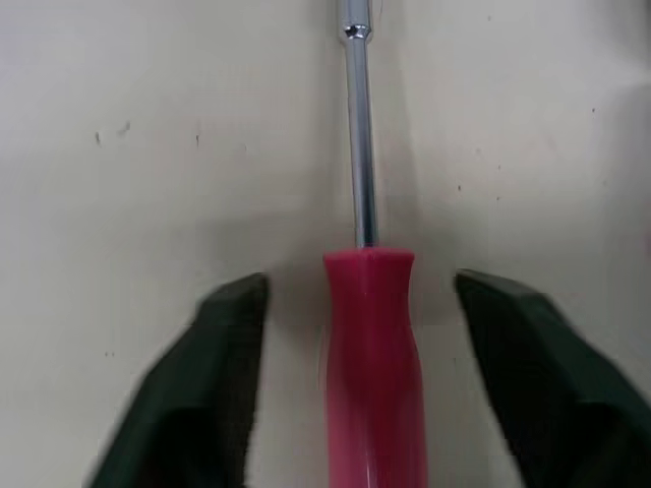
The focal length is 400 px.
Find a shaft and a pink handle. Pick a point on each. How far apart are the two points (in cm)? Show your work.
Shaft: pixel (356, 29), depth: about 10.5 cm
Pink handle: pixel (373, 395), depth: about 8.8 cm
Gap in the image plane: about 9.0 cm
Depth gap = 10.5 - 8.8 = 1.7 cm
Distance = sqrt(gap in the image plane^2 + depth gap^2) = sqrt(9.0^2 + 1.7^2) = 9.2 cm
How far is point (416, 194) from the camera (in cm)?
10.4
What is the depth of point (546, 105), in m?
0.110
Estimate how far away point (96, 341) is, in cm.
9.6
